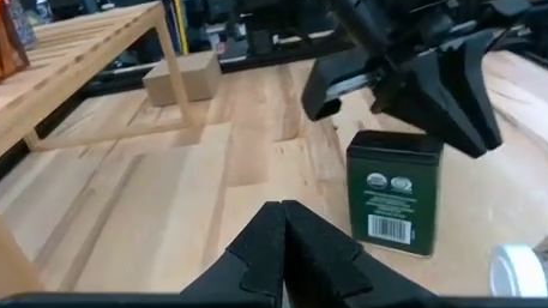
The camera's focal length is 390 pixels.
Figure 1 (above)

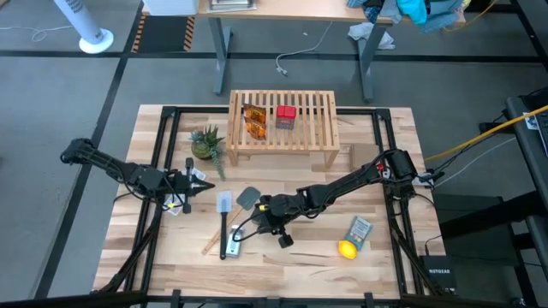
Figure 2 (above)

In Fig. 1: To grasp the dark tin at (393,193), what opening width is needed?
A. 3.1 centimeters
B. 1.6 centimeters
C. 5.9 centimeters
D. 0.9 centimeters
C. 5.9 centimeters

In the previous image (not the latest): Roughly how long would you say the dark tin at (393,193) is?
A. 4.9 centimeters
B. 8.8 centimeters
B. 8.8 centimeters

